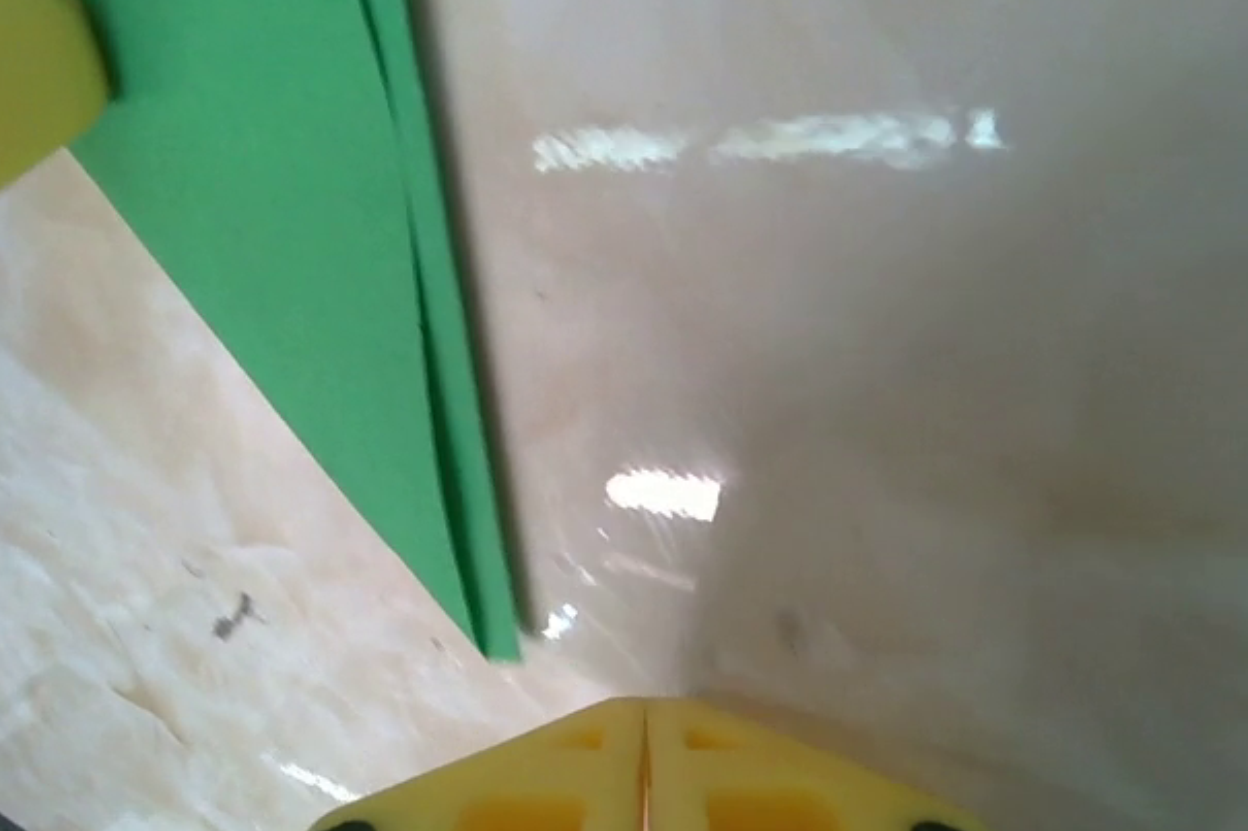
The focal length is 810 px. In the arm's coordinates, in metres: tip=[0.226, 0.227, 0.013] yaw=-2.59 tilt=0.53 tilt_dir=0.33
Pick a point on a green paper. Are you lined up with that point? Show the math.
Green paper: pixel (260, 147)
Going straight down, the gripper lands at: (663, 719)
Offset right in the image ≈ -0.053 m
Offset up in the image ≈ 0.064 m
Image right, in the arm's axes = (cos(yaw), sin(yaw)) = (cos(-2.59), sin(-2.59)) = (-0.852, -0.524)
Image up, in the arm's axes = (-sin(yaw), cos(yaw)) = (0.524, -0.852)
Move = offset right × image right + offset up × image up = -0.053 × (-0.852, -0.524) + 0.064 × (0.524, -0.852) = (0.079, -0.027) m
Goal = tip + move = (0.226, 0.227) + (0.079, -0.027) = (0.305, 0.200) m
Distance to move = √(0.079² + (-0.027)²) = 0.083 m
Lined up (within 0.02 m)? 0.083 ≥ 0.02, so no
